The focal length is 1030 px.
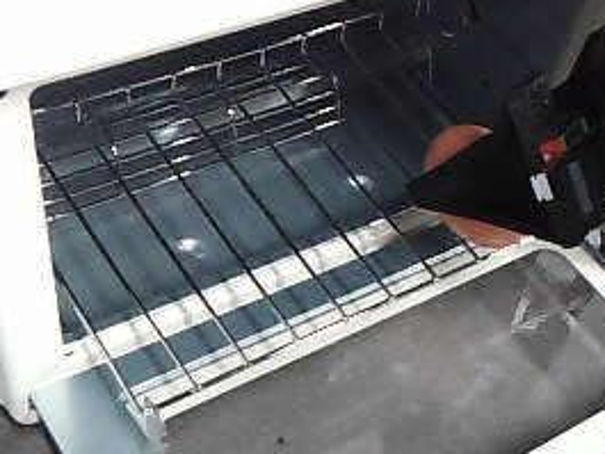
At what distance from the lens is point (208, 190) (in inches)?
21.12

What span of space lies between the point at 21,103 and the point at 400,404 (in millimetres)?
243

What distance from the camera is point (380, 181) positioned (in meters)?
0.55

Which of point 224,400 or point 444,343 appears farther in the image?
point 444,343

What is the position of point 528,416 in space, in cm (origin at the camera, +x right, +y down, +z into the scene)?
(10.7, 9.0, 48.2)

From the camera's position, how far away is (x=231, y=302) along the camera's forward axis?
0.46 meters

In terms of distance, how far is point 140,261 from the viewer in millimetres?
500

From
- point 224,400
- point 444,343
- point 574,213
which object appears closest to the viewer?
point 574,213

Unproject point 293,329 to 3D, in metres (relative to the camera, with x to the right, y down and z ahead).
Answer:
(-0.004, 0.045, 0.458)

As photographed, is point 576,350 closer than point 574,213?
No

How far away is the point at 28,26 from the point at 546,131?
0.675ft

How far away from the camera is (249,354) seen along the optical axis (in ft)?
1.45

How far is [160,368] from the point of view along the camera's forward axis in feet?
1.41

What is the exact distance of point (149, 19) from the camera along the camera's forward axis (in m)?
0.32

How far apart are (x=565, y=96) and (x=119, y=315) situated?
0.705 ft

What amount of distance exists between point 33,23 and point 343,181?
26.2 centimetres

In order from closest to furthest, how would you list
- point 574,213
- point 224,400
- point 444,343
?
point 574,213, point 224,400, point 444,343

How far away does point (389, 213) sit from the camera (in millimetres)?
529

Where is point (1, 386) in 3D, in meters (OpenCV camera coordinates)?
(-0.118, 0.063, 0.411)

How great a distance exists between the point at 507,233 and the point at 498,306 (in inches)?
2.67

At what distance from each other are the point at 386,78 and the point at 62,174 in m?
0.19

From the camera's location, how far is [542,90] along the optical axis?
0.42m
